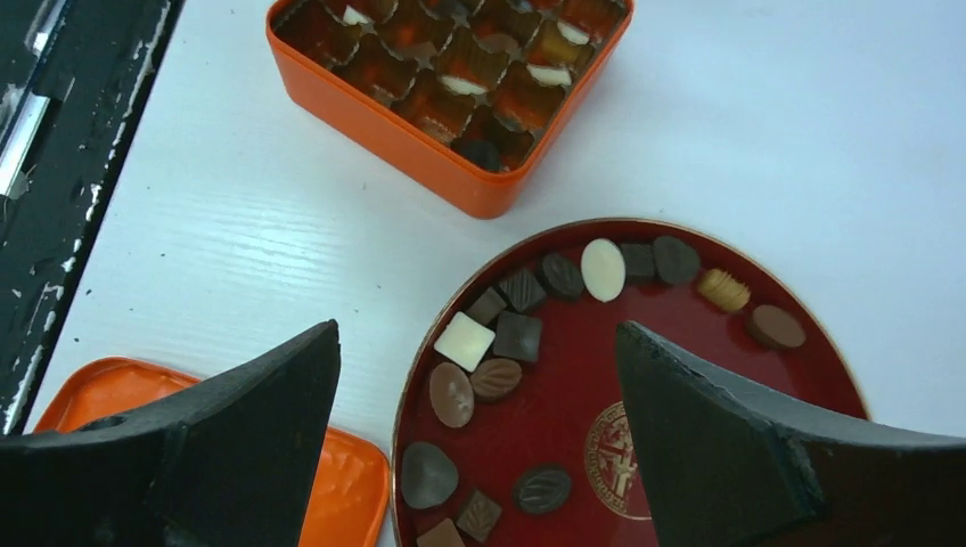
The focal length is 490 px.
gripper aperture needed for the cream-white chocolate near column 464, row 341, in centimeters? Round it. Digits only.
3

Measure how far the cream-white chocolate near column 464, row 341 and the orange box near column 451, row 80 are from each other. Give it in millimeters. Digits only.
174

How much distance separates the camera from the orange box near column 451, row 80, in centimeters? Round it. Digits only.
33

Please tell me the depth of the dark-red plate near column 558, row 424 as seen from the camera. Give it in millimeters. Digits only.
301

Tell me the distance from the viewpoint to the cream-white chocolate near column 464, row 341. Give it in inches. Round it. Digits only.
11

